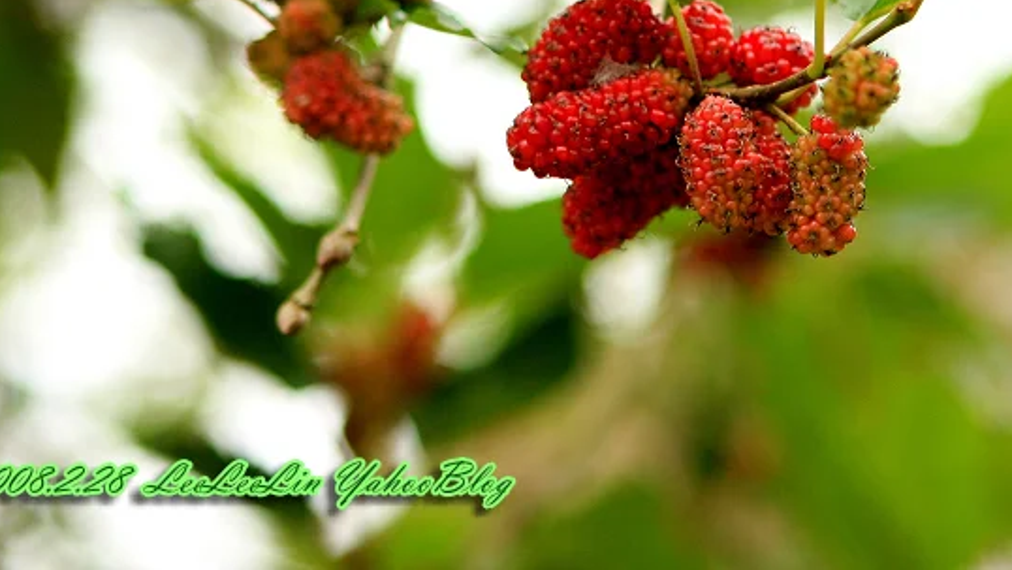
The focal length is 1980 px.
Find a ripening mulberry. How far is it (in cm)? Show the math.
Position in the image: (599, 125)
Edges: (512, 153), (691, 93)
Size in the image = √((691 - 512)² + (153 - 93)²) = 189 px
True size ≈ 2.4 cm
Distance from the camera = focal length · true size / size in the image = 1980 · 2.4 / 189 = 25.1 cm
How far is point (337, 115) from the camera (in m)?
0.27
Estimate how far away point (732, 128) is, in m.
0.24
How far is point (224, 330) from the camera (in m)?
0.37
